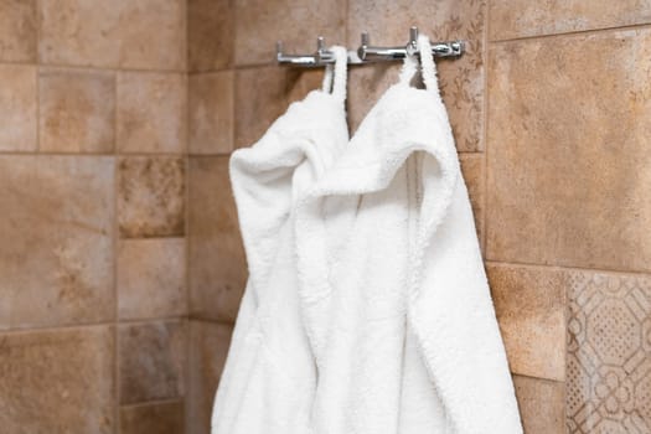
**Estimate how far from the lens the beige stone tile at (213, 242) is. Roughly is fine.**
298 centimetres

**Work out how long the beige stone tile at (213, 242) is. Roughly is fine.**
30 centimetres

